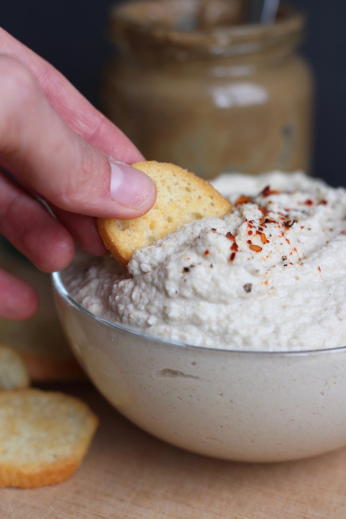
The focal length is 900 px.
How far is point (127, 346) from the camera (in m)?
0.26
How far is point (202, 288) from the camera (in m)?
0.25
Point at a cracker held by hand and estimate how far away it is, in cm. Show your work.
Pixel: (165, 210)
Edge pixels: (106, 245), (208, 182)
Size in pixels = √((208 − 106)² + (245 − 182)²) = 120 px
Physical size ≈ 3.8 cm
Depth = focal length × physical size / size in pixels = 900 × 3.8 / 120 = 28.5 cm
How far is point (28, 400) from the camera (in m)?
0.32
